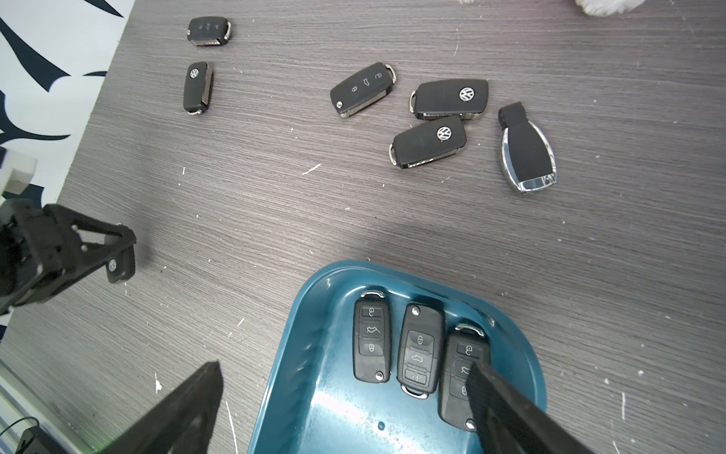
Which way in the onboard image, up or down, gets the tool pointing at the chrome-edged fob at pixel (526, 149)?
up
The chrome-edged fob at pixel (526, 149), left or right of the fingertips, and how much (metres)?
right: 0.143 m
Quick check: fingertips to the chrome-edged fob at pixel (526, 149), along the approach axis, how far (metres)?
approx. 0.155 m
